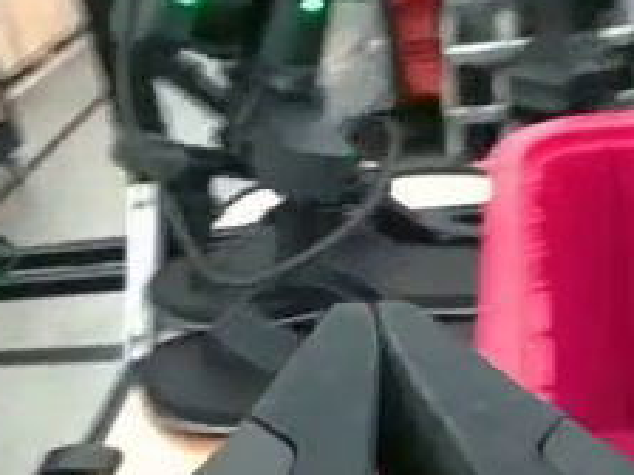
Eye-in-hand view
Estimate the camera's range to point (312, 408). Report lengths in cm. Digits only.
7.6
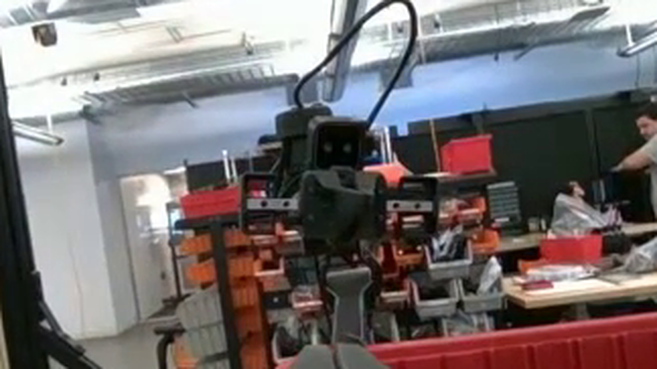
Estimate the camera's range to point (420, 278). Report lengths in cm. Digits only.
240.2
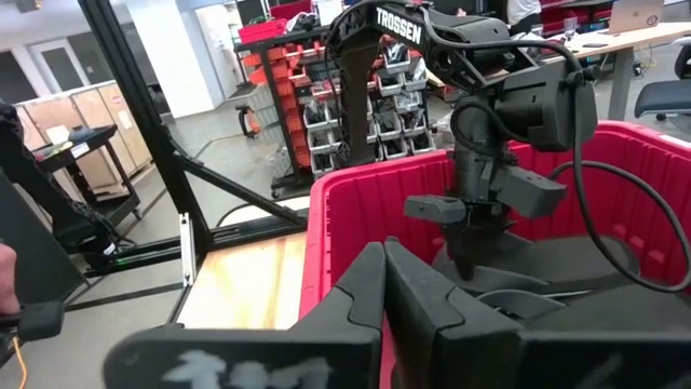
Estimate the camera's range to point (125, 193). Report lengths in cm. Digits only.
338.5
